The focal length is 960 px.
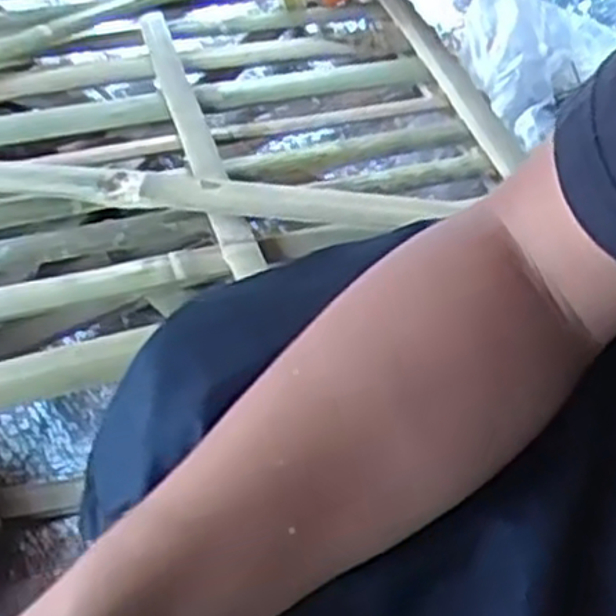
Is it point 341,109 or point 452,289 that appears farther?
point 341,109

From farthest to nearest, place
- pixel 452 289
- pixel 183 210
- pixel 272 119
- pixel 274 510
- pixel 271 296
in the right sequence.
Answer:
pixel 272 119 → pixel 183 210 → pixel 271 296 → pixel 452 289 → pixel 274 510

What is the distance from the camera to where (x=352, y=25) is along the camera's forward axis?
824mm

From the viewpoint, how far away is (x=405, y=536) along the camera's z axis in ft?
1.149

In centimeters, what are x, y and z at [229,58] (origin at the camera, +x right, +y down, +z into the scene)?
(-6.2, -20.1, 78.3)

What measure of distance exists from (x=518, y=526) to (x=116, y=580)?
5.68 inches

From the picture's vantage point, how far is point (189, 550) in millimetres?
298

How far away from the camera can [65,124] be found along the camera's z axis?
71.8 cm

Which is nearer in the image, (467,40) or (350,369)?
(350,369)

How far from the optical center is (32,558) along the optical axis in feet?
1.977

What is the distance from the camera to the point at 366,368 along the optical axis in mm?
335

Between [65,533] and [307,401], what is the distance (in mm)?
326

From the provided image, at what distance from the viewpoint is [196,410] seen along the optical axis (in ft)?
1.275

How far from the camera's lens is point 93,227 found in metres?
0.629

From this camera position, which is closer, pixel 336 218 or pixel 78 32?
pixel 336 218

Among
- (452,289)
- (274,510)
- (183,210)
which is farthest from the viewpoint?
(183,210)

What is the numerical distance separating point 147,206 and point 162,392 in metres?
0.261

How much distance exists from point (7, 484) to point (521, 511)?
15.31 inches

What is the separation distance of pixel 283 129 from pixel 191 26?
0.145 metres

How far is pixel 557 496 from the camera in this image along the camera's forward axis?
0.357 m

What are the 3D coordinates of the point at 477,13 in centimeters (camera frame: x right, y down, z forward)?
(14.0, -24.4, 78.1)

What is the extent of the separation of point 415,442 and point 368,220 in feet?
1.083

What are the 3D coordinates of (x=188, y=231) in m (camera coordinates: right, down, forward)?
(-0.077, -0.050, 0.641)
